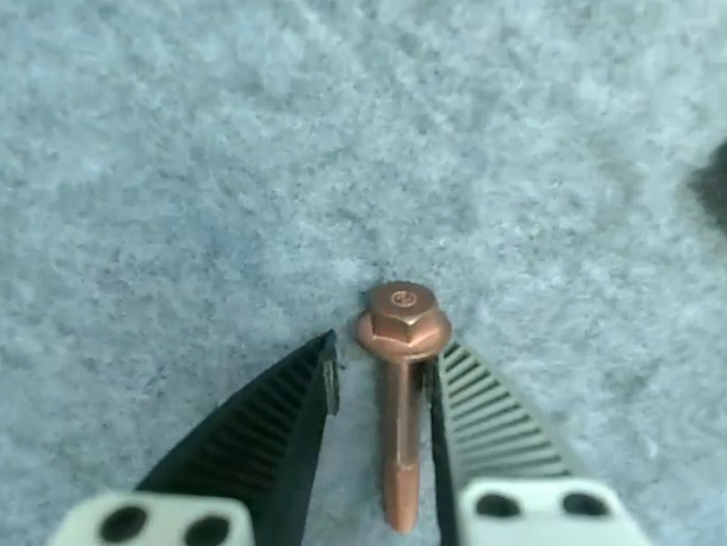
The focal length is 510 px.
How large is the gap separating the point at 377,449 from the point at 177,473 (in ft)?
0.201

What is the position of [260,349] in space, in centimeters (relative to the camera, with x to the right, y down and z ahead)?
(-2.5, 1.9, 12.3)

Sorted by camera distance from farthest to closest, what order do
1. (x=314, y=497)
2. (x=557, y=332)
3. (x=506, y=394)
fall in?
(x=314, y=497)
(x=557, y=332)
(x=506, y=394)

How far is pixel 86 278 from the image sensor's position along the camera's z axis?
0.384 ft

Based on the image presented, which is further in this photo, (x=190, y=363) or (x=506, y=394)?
(x=190, y=363)

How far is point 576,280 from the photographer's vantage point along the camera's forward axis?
115 mm

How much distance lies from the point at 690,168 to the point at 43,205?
136mm

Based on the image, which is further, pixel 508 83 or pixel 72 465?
pixel 72 465

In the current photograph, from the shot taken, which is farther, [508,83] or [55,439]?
[55,439]

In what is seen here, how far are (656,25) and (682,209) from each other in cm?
3.7

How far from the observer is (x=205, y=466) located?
0.286ft

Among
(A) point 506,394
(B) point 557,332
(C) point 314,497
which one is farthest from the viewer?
(C) point 314,497

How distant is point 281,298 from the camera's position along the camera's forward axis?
0.118 meters

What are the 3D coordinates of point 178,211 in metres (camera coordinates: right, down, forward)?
(-0.040, -0.013, 0.110)

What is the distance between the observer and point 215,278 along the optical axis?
116mm

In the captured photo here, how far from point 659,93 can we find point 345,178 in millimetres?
64

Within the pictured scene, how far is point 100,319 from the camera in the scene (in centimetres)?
12.1

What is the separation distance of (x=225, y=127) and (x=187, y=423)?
0.249 ft

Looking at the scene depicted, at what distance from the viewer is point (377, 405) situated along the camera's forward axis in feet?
0.421

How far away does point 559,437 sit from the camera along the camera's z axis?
0.280 feet

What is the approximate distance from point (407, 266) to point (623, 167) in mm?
49

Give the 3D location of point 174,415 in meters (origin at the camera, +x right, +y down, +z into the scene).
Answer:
(-0.049, 0.037, 0.131)

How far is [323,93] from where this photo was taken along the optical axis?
0.101 meters
